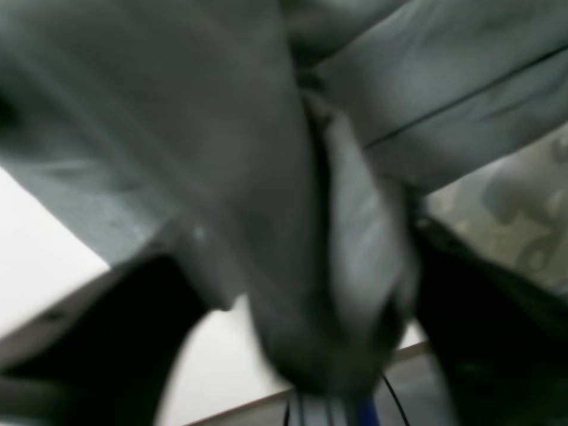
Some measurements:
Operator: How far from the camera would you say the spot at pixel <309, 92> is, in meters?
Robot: From the viewpoint of this photo, the spot at pixel <309, 92> is 0.135 m away.
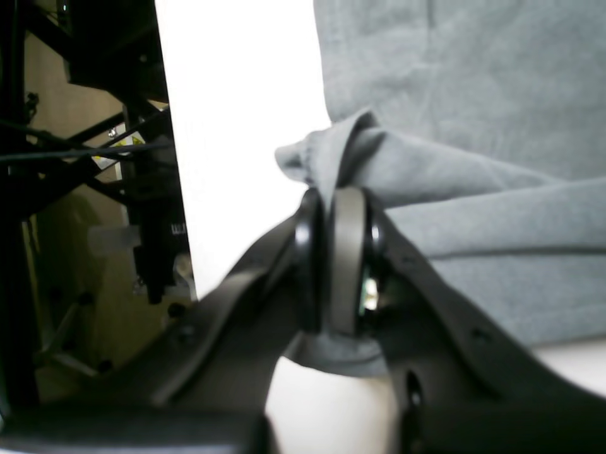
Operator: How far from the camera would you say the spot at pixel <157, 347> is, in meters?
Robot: From the viewpoint of this photo, the spot at pixel <157, 347> is 0.064 m away.
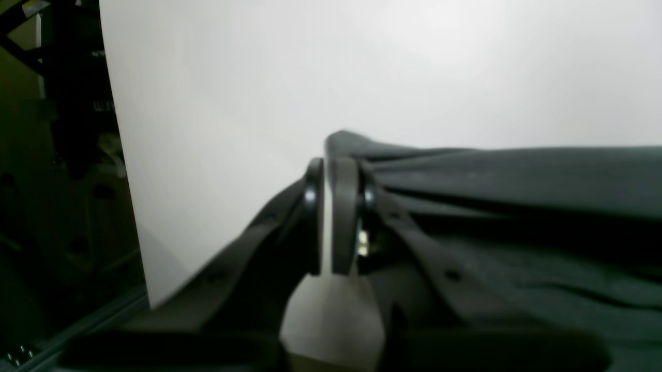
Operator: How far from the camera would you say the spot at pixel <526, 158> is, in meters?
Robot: From the viewpoint of this photo, the spot at pixel <526, 158> is 0.156 m away.
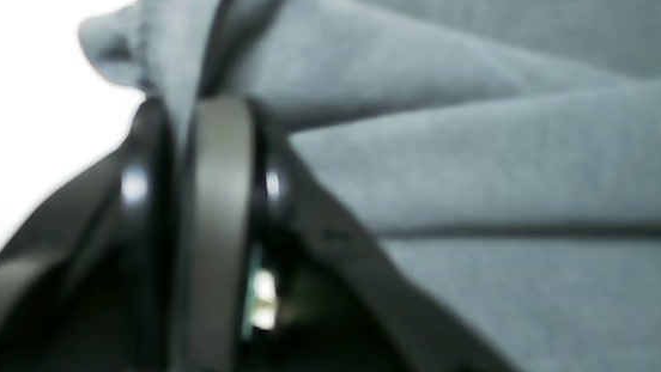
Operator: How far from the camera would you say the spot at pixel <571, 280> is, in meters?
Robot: From the viewpoint of this photo, the spot at pixel <571, 280> is 0.164 m away.
